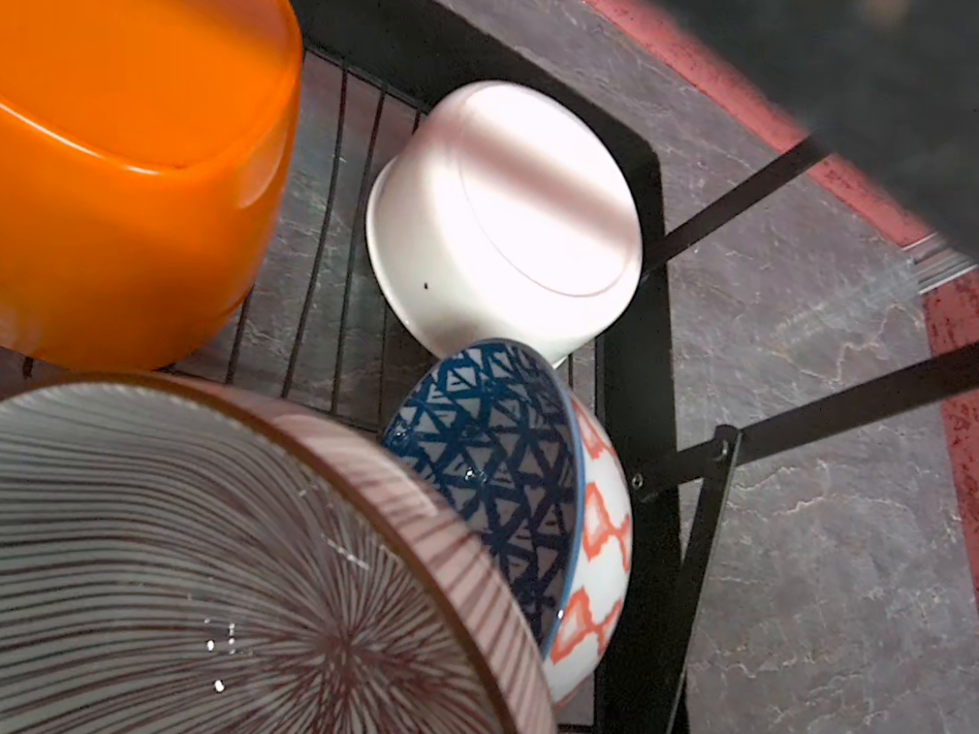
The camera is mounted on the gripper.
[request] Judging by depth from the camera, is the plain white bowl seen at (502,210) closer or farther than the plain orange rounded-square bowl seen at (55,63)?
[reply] Farther.
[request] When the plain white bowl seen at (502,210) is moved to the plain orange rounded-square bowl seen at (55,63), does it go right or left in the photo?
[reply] Left.
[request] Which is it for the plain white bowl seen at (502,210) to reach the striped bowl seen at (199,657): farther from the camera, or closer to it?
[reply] Closer.
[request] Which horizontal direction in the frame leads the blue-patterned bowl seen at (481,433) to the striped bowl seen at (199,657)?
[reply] Left.
